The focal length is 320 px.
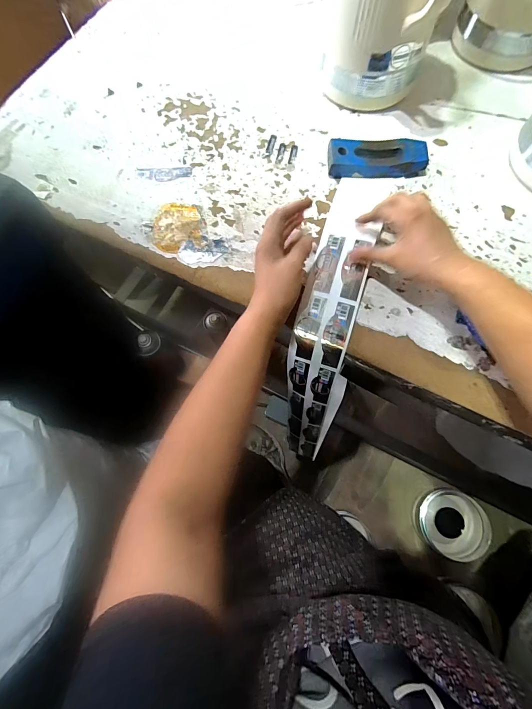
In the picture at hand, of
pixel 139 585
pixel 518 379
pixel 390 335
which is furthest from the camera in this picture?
pixel 390 335

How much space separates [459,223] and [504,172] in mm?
115

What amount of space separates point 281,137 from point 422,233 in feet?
0.96

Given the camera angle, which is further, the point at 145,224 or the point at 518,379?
the point at 145,224

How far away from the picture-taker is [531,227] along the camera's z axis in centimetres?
42.8

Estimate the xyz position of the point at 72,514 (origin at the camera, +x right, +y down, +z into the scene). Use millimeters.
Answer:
(-257, 213, 422)

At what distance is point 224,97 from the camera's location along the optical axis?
0.52 metres

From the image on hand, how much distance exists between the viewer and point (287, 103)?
1.697ft

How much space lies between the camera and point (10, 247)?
0.56 m

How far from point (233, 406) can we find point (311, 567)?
0.24 metres

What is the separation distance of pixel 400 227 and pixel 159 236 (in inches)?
12.09

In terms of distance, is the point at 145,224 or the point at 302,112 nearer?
the point at 145,224

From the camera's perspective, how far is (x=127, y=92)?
518 millimetres

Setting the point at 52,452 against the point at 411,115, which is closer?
the point at 52,452

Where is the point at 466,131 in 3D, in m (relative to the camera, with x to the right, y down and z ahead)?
(0.306, -0.340, 0.483)

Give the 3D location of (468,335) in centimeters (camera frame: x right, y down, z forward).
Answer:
(24.7, -2.3, 38.7)

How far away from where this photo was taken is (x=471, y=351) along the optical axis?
38.0cm

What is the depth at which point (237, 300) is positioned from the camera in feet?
1.36

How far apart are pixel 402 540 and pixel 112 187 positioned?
38.17 inches

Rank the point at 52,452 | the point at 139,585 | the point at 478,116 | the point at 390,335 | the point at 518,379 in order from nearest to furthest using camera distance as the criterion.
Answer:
1. the point at 139,585
2. the point at 518,379
3. the point at 390,335
4. the point at 52,452
5. the point at 478,116

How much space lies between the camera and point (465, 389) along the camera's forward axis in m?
0.37

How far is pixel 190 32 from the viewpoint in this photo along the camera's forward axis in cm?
58.0

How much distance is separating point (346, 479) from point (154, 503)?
2.338 ft
